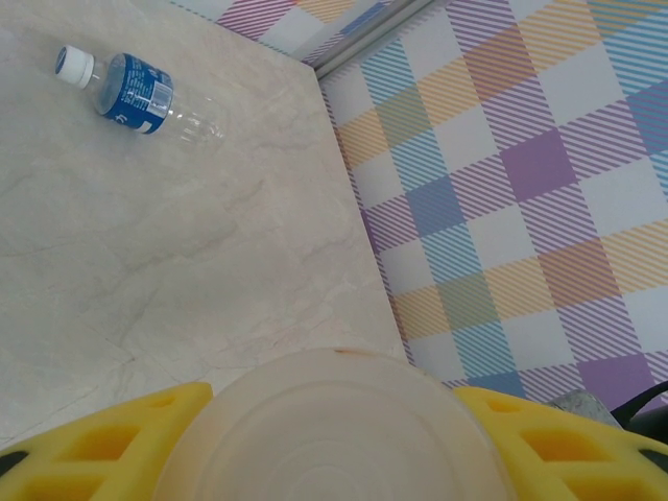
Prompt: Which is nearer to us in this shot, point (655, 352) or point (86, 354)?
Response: point (86, 354)

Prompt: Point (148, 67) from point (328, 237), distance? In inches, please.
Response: 13.7 inches

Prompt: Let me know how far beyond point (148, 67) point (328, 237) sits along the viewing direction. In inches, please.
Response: 10.4 inches

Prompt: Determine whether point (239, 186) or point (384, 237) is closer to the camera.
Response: point (239, 186)

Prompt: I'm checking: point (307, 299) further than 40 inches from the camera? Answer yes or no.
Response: no

